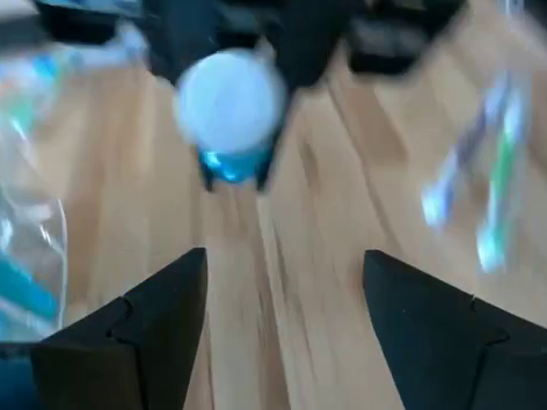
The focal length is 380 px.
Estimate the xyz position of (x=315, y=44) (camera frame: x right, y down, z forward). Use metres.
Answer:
(0.017, -0.065, 0.153)

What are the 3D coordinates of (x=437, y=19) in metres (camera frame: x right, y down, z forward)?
(0.071, -0.081, 0.165)

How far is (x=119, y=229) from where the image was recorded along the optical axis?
29.5 cm

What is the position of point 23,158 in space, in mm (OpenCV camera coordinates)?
(-246, -46, 356)

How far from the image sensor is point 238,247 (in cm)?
27.7

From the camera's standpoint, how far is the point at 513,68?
1.173 feet

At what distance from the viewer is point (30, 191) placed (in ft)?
1.078

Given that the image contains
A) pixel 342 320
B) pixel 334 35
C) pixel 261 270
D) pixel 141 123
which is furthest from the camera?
pixel 141 123

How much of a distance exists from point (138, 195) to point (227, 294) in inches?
4.84

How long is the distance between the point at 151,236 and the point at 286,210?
0.352ft

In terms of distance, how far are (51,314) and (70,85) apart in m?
0.283

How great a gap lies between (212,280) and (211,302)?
0.016m

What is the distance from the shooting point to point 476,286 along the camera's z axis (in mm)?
244

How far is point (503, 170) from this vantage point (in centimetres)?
29.2

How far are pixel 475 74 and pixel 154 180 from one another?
31.2 cm

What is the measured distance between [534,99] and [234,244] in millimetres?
288

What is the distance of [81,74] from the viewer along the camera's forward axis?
426 millimetres

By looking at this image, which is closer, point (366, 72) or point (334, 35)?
point (334, 35)

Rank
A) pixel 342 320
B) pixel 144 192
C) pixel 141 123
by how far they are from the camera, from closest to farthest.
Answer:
pixel 342 320 < pixel 144 192 < pixel 141 123

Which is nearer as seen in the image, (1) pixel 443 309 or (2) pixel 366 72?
(1) pixel 443 309

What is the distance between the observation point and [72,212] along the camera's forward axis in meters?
0.309

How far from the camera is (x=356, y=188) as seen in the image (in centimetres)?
29.7

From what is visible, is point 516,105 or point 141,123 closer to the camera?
point 516,105
